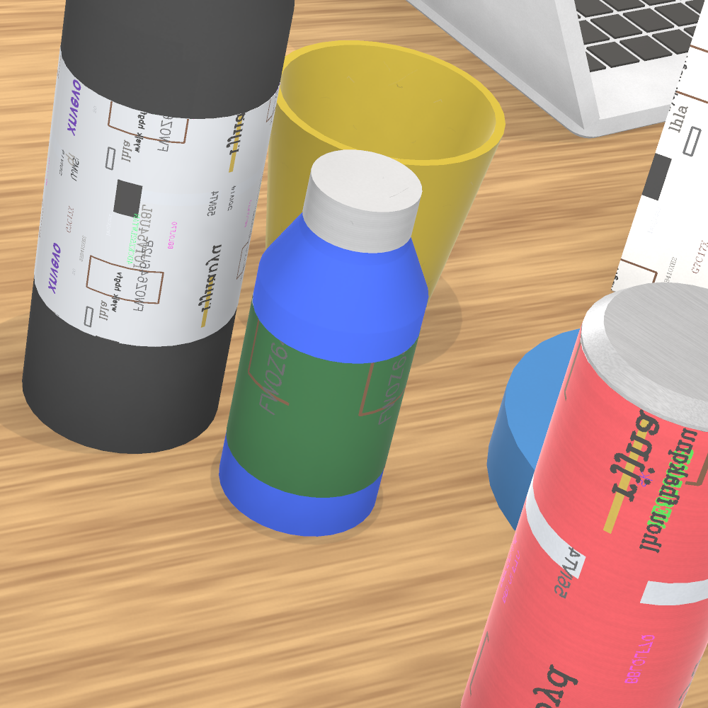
Checking: how far is the spot at (644,329) from the bottle near (327,350)? Give it in cm. Leave out the unit.
11.2
Checking: how far is the spot at (697,18) from the spot at (231,458)? Give it in cm. Leave out the unit.
38.9
Checking: how far is the spot at (604,292) from the spot at (564,80)? Give it in cm. Leave out the unit.
10.4
Checking: how far is the spot at (153,210) from the spot at (604,173)? Give it in cm. Leave out the unit.
28.1
From the camera's point of view, is the spot at (697,18) or the bottle near (327,350) farther away?
spot at (697,18)
How far away from the viewer does the spot at (644,329) sit? Give it in cm. Leave out the unit.
44.9
How far into the scene is the spot at (604,292), counting from the camera? Give it in cm. Leave out the unit.
70.7
